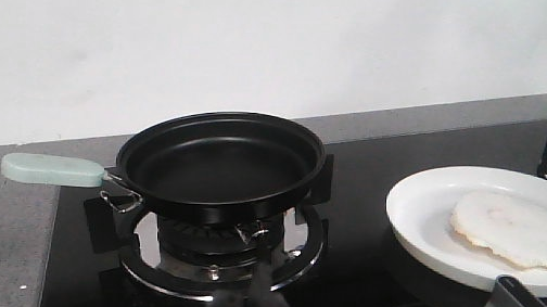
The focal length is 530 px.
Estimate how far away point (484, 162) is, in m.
0.609
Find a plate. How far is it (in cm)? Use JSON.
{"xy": [421, 202], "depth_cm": 50.9}
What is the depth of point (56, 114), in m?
0.658
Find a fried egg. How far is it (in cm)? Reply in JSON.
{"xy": [520, 231], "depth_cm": 44.0}
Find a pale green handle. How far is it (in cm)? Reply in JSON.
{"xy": [24, 167], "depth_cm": 34.2}
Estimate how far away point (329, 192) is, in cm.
49.7
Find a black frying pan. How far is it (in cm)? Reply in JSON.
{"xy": [212, 167], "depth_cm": 47.2}
